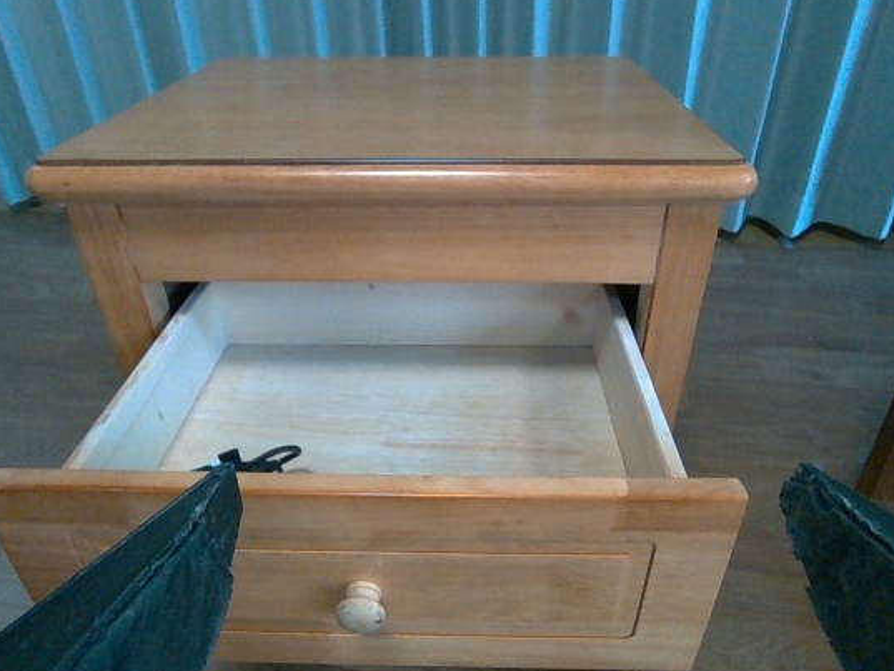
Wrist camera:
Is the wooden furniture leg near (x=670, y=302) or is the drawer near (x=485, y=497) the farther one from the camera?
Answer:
wooden furniture leg
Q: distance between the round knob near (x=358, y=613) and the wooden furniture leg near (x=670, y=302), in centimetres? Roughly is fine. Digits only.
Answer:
30
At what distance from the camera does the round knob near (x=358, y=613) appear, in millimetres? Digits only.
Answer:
328
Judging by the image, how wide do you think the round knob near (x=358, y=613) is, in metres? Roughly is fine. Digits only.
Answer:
0.02
